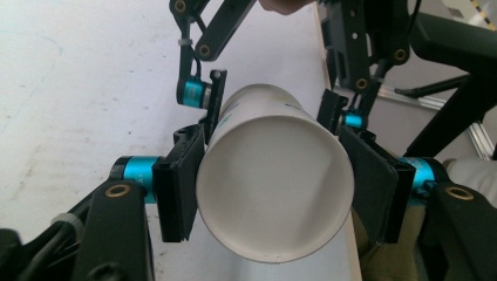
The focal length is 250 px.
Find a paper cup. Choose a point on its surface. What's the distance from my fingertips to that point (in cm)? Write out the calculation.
Where the fingertips would meet: at (272, 154), depth ≈ 11.2 cm
Paper cup: at (274, 178), depth ≈ 8.4 cm
Ahead = object depth − fingertip depth = 8.4 − 11.2 = -2.8 cm
Right of the fingertips ≈ -0.2 cm
Down from the fingertips ≈ 0.6 cm
Distance = √(ahead² + right² + down²) = √((-2.8)² + (-0.2)² + 0.6²) = 2.9 cm
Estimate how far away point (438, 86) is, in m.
1.131
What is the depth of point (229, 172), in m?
0.084
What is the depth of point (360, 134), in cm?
9.6
